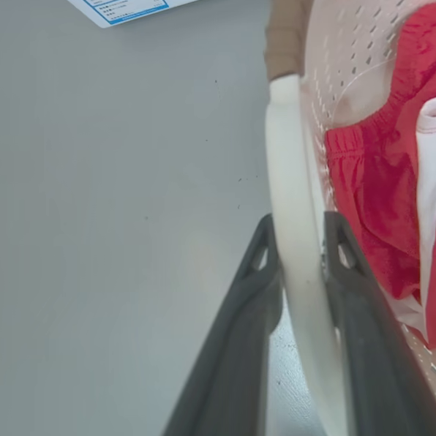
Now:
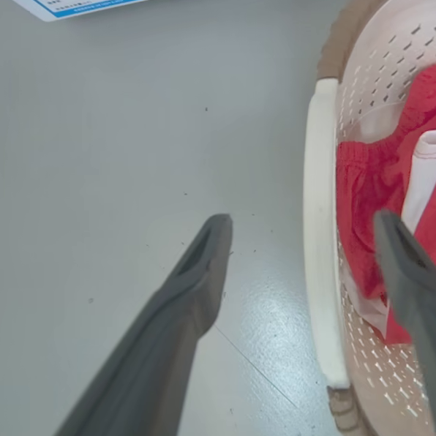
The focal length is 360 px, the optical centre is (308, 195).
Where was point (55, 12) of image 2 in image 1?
[110, 21]
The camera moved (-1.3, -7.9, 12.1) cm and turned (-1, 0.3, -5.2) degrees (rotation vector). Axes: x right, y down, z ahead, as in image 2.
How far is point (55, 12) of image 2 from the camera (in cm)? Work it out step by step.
Same point in image 1: (110, 21)
Lens distortion: too large to triangulate
Estimated depth: about 24.9 cm
